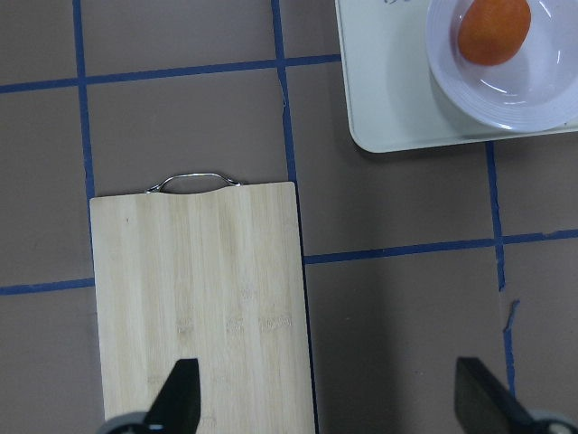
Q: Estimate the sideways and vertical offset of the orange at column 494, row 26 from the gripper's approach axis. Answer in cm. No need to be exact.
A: Right: 20 centimeters; up: 23 centimeters.
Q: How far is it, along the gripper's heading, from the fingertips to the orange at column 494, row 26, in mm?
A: 308 millimeters.
